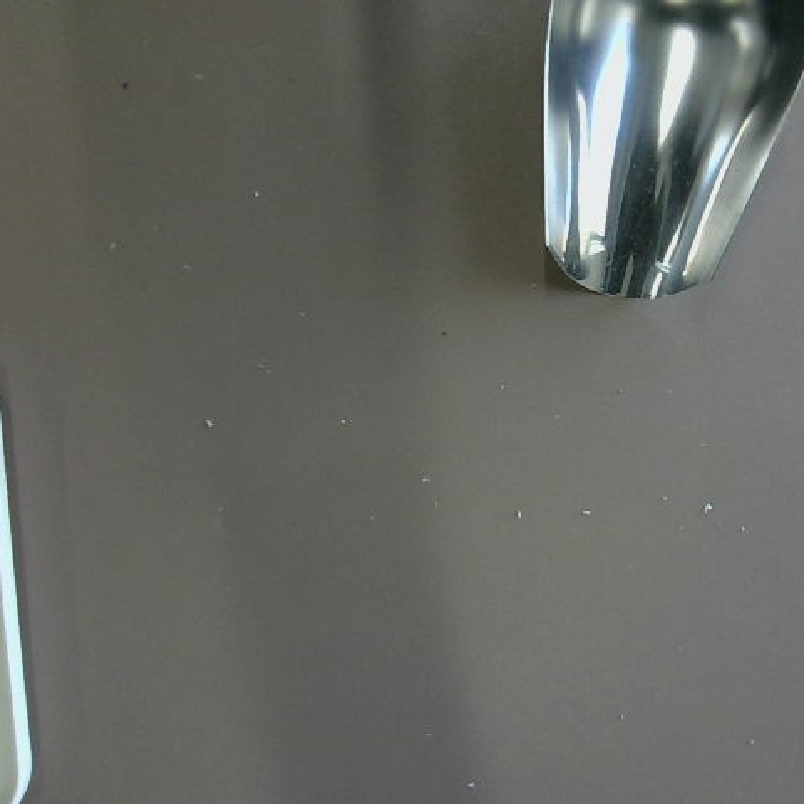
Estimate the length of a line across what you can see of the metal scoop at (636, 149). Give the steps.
Actual size ≈ 9.1 cm
Opposite edges: (545, 149), (773, 149)
Size in the image = 773 - 545 = 228 px
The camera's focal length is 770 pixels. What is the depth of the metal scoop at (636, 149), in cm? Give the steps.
Depth = focal length · actual size / size in the image = 770 · 9.1 / 228 = 30.7 cm
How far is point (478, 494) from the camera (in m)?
0.335
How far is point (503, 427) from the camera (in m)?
0.333
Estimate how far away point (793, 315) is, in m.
0.330
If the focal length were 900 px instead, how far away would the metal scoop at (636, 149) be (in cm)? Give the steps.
Depth = focal length · actual size / size in the image = 900 · 9.1 / 228 = 35.9 cm
